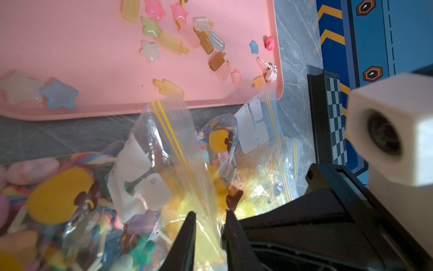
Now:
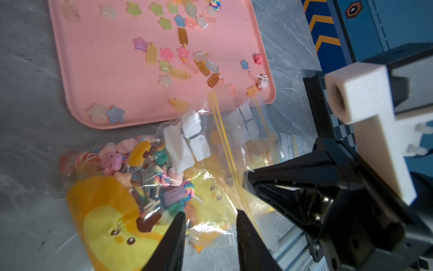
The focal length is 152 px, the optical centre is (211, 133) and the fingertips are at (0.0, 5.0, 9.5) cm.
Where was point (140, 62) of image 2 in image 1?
[111, 14]
